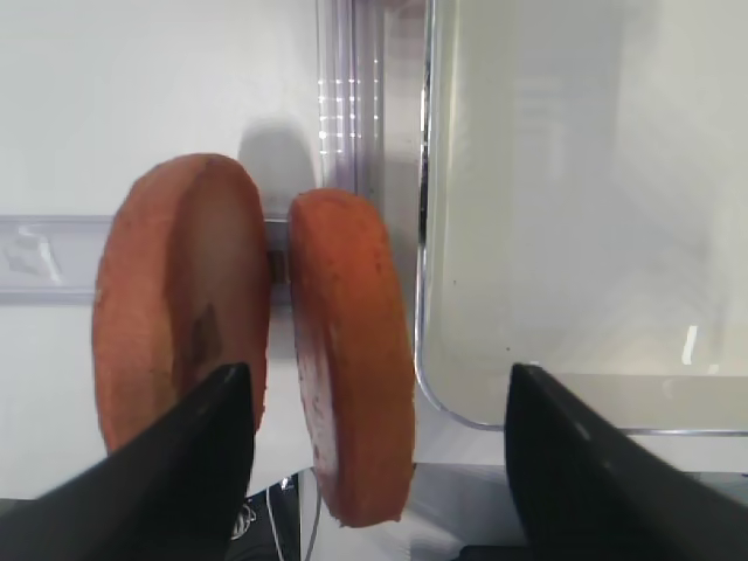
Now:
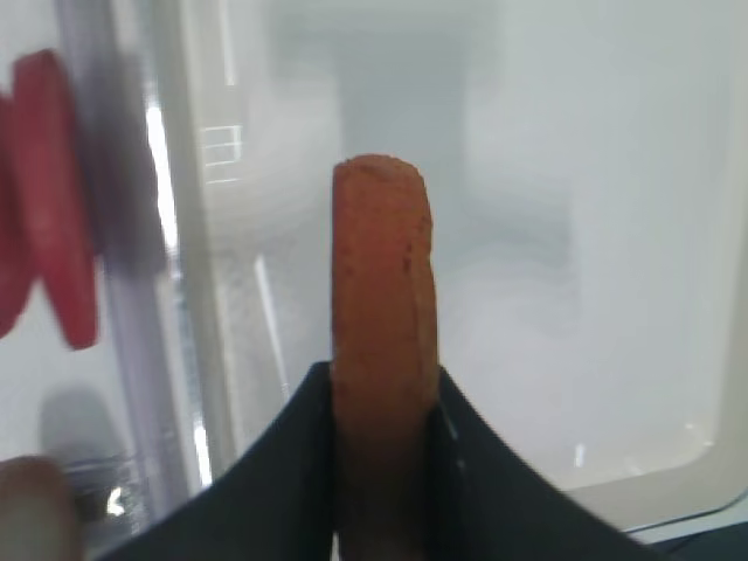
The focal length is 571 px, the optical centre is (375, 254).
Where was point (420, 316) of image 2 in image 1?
moved
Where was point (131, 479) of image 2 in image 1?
hidden
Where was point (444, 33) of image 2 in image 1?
out of view
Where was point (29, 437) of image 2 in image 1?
hidden
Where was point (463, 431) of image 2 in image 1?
on the gripper
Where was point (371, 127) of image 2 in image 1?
out of view
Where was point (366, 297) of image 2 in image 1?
moved
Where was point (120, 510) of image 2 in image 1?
hidden
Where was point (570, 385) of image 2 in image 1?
out of view
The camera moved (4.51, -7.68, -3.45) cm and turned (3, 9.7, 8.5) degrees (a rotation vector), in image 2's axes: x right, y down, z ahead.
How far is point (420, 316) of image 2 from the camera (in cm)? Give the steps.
Match in image 1: it moved, so can't triangulate
Depth by eye ≈ 9.4 cm
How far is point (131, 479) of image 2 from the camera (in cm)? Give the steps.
Match in image 1: hidden, so can't triangulate
Depth by eye ≈ 23.9 cm
